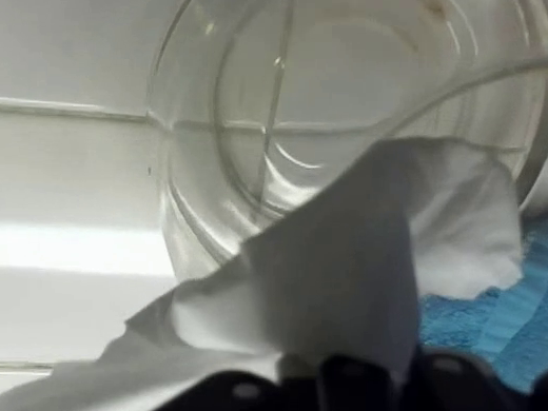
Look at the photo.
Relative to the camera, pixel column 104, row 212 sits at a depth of 30 centimeters.
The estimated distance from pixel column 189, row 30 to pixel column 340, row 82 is 6 centimeters.
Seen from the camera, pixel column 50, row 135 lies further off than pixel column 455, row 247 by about 12 centimeters.
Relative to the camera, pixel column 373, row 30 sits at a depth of 29 centimeters.
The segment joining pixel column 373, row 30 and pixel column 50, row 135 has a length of 13 centimeters.
